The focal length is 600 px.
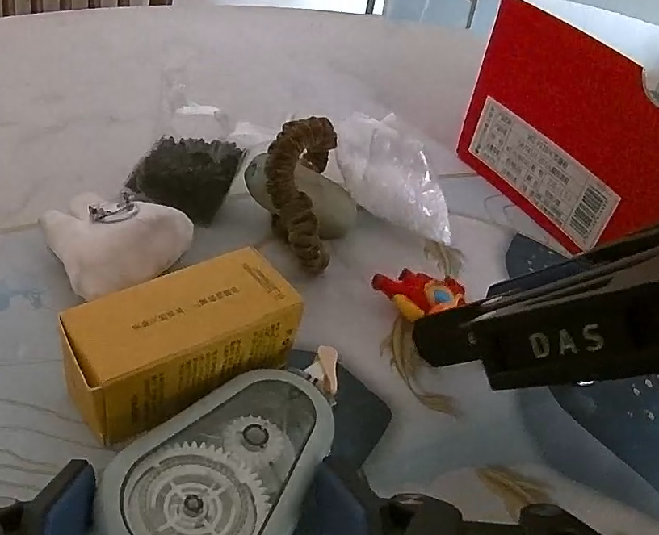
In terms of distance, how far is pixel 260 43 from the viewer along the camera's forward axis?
454mm

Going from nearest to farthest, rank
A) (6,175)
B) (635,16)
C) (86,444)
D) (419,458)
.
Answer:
(86,444), (419,458), (6,175), (635,16)

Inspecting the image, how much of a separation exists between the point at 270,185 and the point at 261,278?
57 mm

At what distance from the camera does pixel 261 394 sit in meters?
0.165

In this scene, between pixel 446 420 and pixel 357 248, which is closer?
pixel 446 420

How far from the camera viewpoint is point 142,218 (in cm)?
21.0

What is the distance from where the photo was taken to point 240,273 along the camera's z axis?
189 mm

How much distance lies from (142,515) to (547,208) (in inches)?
10.71

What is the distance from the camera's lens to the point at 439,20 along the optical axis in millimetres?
2782

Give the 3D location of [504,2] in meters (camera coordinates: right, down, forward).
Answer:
(0.102, -0.147, 0.305)

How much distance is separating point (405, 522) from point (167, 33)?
16.79 inches

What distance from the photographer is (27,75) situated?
343 millimetres

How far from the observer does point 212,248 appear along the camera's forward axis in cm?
24.7

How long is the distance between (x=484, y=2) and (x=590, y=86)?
2550 mm

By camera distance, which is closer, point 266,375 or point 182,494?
point 182,494

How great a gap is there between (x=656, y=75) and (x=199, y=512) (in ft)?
1.751

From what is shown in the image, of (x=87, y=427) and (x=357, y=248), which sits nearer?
(x=87, y=427)

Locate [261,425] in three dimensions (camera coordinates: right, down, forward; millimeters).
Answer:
(-17, 42, 155)

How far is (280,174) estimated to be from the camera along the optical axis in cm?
23.4

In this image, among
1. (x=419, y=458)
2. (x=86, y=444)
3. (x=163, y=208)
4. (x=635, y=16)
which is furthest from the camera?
(x=635, y=16)

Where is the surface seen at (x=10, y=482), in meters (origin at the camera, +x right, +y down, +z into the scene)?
(-0.089, 0.061, 0.146)

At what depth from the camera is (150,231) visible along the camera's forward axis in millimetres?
208

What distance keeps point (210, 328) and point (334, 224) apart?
0.107 metres
